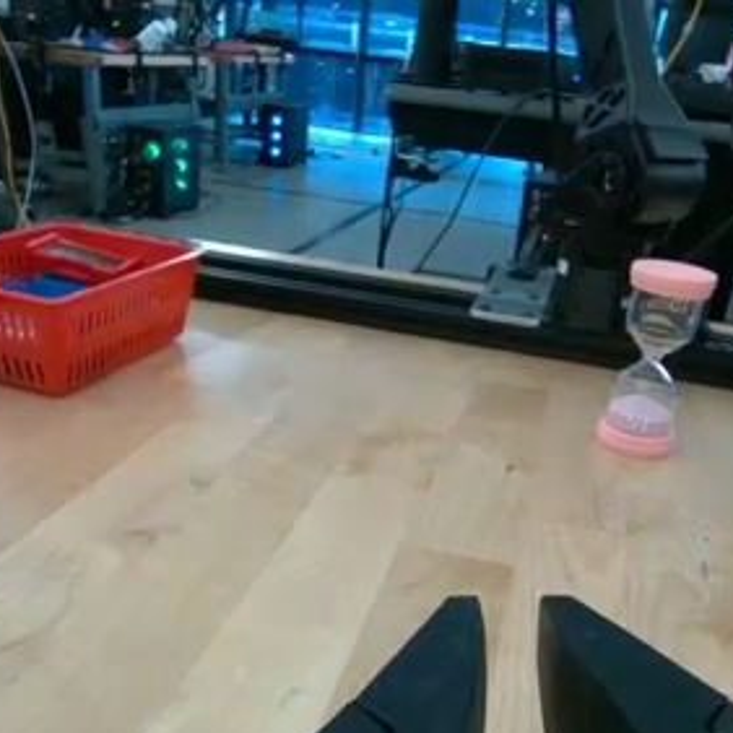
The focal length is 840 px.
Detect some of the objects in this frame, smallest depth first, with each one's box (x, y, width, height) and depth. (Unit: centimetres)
- black computer tower: [143, 122, 57, 96], 417.7 cm
- black computer tower: [257, 104, 52, 62], 485.4 cm

